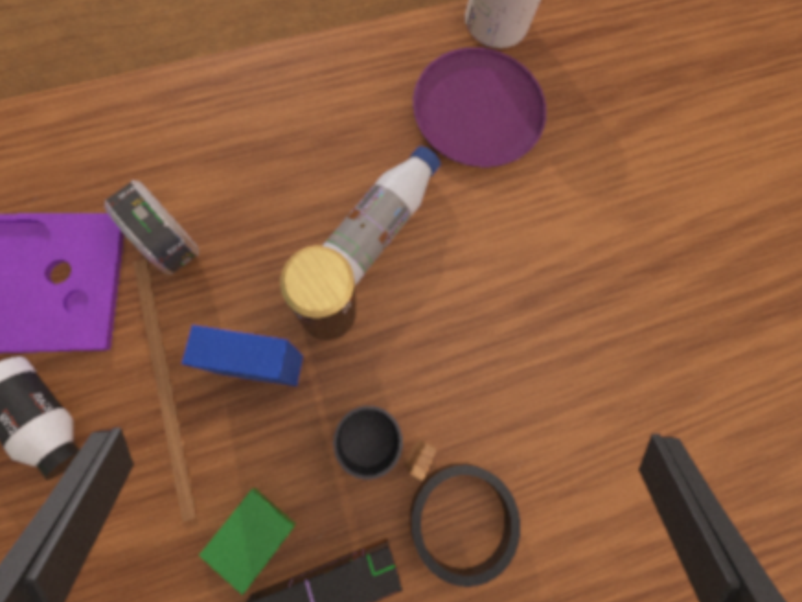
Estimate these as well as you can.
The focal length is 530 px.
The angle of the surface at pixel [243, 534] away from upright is 90°.
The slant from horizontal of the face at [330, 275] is 0°.
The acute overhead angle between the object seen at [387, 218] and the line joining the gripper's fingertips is 54°.
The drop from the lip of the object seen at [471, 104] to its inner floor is 10 mm.
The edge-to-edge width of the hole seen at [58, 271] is 24 mm.
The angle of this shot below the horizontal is 78°.
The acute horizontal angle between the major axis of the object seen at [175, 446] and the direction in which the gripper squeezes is 72°.
